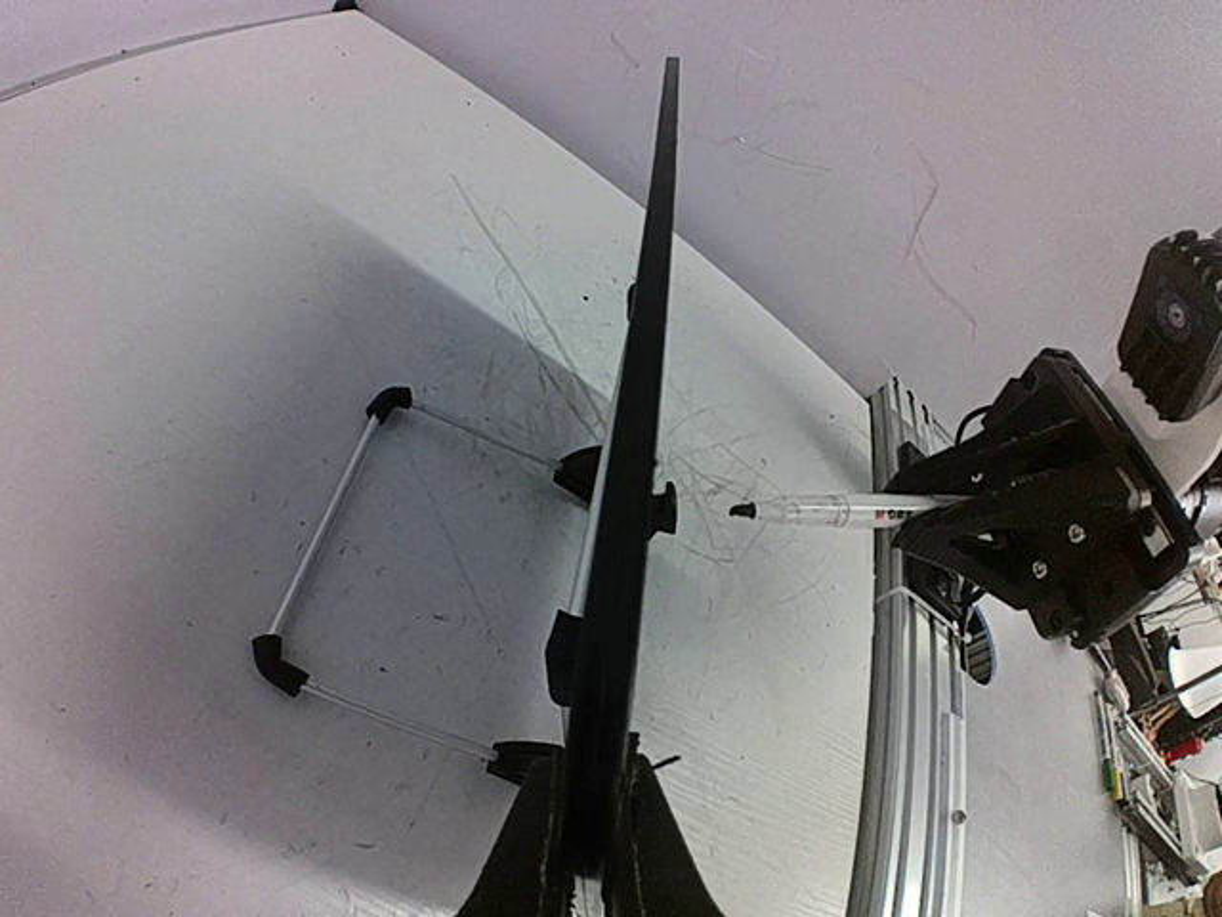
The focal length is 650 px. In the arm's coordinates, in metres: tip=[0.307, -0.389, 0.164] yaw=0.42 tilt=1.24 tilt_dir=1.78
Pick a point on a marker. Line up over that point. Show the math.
Marker: at (842, 511)
Going straight down, the gripper lands at: (362, 844)
Error right in the picture ≈ 0.083 m
Error up in the picture ≈ 0.082 m
Picture right, in the arm's axes = (cos(yaw), sin(yaw)) = (cos(0.42), sin(0.42)) = (0.913, 0.408)
Picture up, in the arm's axes = (-sin(yaw), cos(yaw)) = (-0.408, 0.913)
Move = error right × picture right + error up × picture up = 0.083 × (0.913, 0.408) + 0.082 × (-0.408, 0.913) = (0.042, 0.109) m
Goal = tip + move = (0.307, -0.389) + (0.042, 0.109) = (0.349, -0.280) m
Distance to move = √(0.042² + 0.109²) = 0.117 m
Lined up before the move (within 0.02 m)? 0.117 ≥ 0.02, so no
